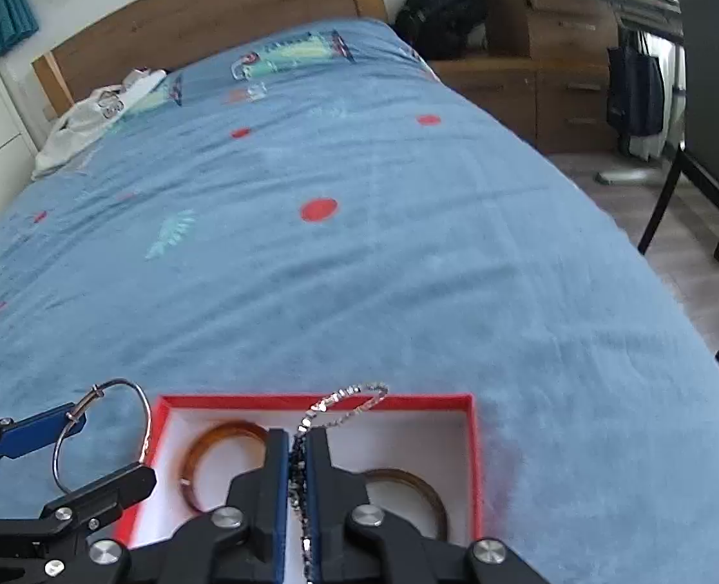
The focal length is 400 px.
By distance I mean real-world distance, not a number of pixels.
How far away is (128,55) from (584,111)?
1907mm

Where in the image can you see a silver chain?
[354, 395]

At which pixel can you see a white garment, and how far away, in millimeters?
(89, 121), 1079 millimeters

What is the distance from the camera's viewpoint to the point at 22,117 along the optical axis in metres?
1.330

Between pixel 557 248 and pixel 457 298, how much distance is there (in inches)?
4.79

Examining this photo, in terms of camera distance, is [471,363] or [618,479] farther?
[471,363]

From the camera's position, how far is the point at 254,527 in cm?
7.0

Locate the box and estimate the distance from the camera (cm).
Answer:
(476, 469), 17.4 cm

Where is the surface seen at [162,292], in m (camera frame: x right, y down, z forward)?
(-0.204, -0.003, 0.376)

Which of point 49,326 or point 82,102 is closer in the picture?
point 49,326

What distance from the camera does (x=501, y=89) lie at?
50.87 inches

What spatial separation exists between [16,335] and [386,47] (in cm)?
121.9

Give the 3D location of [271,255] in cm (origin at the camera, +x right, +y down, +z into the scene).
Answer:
(-8.7, -3.8, 38.8)

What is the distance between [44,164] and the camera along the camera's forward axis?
1.055m

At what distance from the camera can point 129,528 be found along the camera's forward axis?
0.178 metres

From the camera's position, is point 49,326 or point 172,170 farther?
point 172,170

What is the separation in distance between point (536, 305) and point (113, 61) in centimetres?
184.6

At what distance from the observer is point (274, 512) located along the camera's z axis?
0.249 feet

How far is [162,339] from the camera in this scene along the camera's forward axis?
324 millimetres

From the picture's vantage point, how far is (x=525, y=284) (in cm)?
29.8
